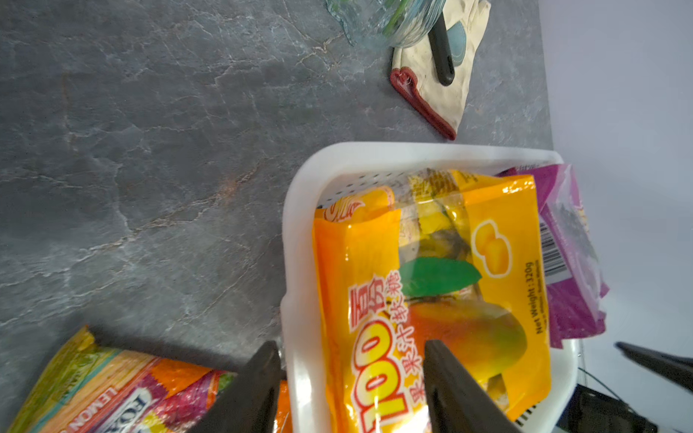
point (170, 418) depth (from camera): 15 centimetres
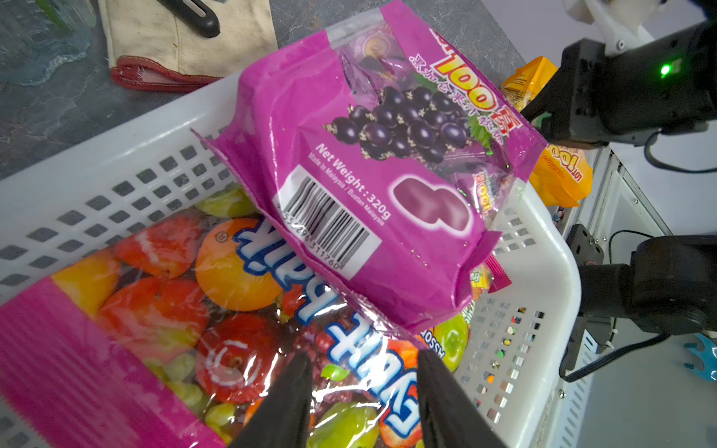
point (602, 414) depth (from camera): 34 centimetres
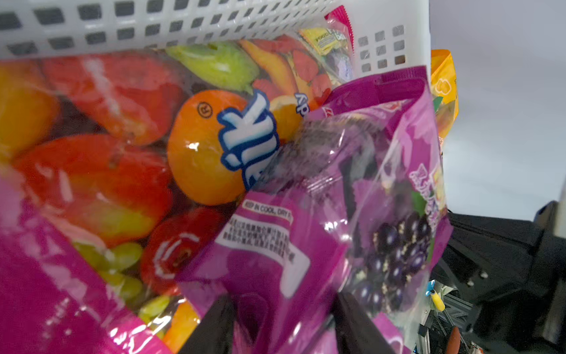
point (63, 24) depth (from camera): 7 centimetres
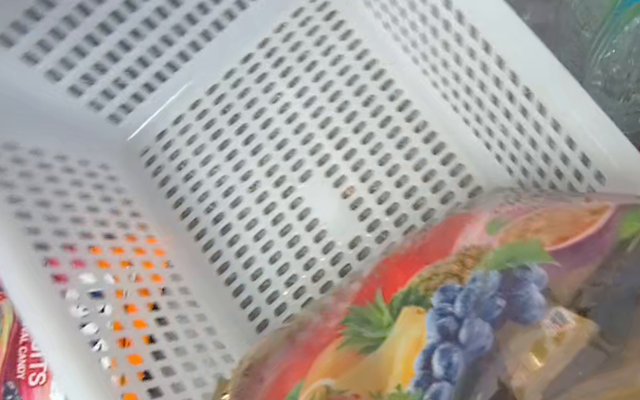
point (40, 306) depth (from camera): 28 centimetres
